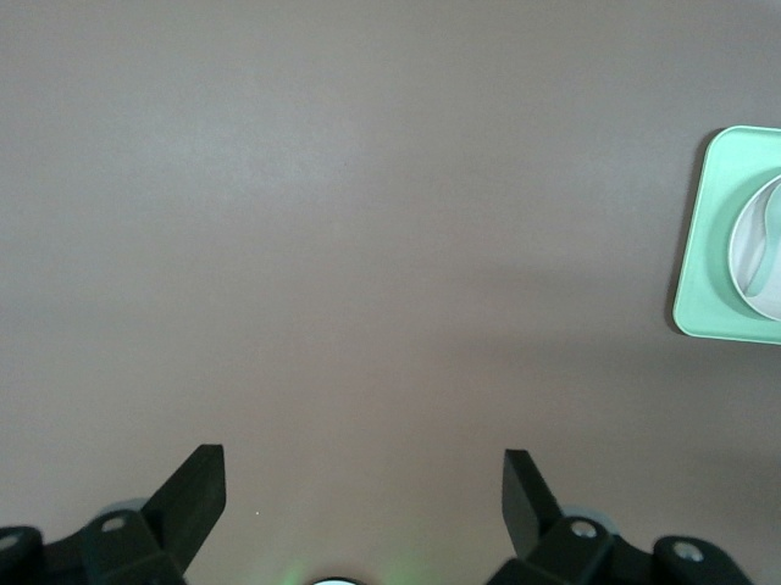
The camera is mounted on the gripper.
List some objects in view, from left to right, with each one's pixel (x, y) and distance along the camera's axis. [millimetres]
mint green tray: [738, 161]; 579 mm
white bowl: [747, 241]; 584 mm

